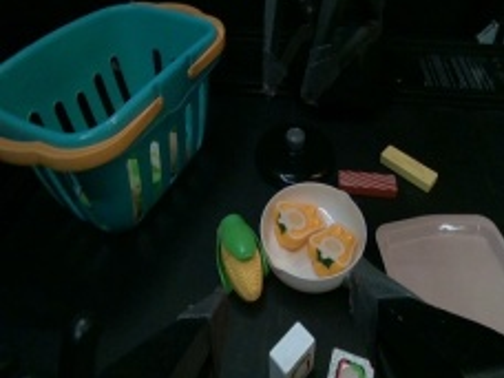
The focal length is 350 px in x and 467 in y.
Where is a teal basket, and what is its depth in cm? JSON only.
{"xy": [111, 100], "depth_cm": 55.4}
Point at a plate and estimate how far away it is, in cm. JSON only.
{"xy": [315, 231], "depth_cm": 42.5}
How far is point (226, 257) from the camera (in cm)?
38.4
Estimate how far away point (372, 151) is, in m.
0.538
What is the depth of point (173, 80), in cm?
42.4
